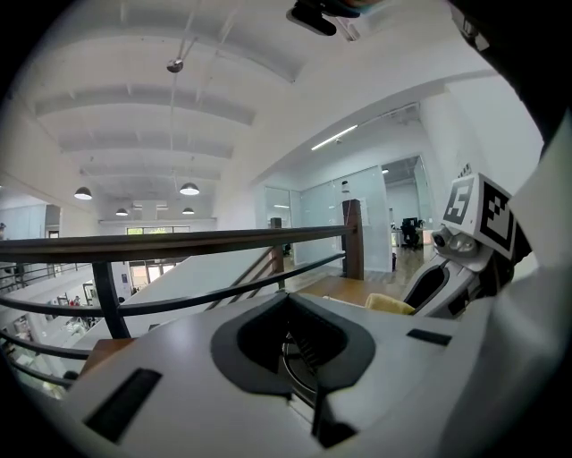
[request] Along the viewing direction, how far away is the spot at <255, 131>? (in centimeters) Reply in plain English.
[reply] The spot at <255, 131> is at a depth of 256.7 cm.
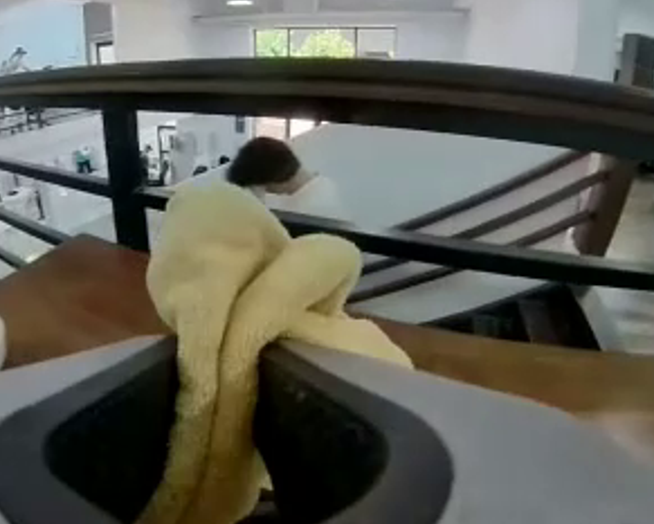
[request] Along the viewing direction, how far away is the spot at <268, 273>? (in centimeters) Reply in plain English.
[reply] The spot at <268, 273> is at a depth of 10.6 cm.
